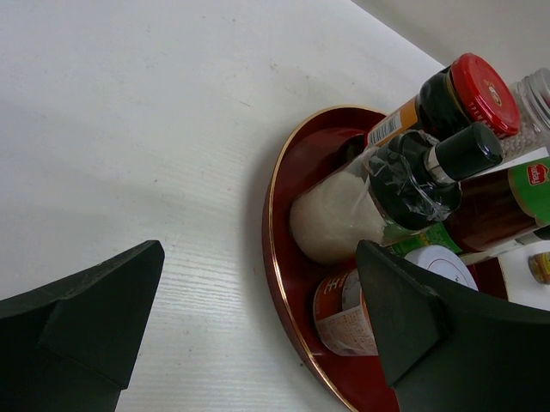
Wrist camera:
Q: The red-capped jar: still ahead of the fingertips after they advance 18 cm in the direction they face?
A: No.
Q: What lateral correction lines the TCP up with the red-capped jar? I need it in centimeters.
A: 13.2 cm right.
